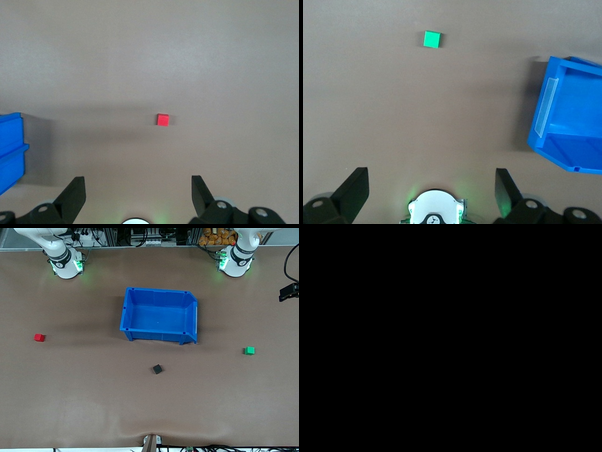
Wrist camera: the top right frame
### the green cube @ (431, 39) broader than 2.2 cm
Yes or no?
yes

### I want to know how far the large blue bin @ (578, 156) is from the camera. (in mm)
~538 mm

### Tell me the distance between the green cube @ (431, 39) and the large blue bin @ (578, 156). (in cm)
~46.7 cm

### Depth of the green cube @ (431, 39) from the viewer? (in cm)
~50.7 cm

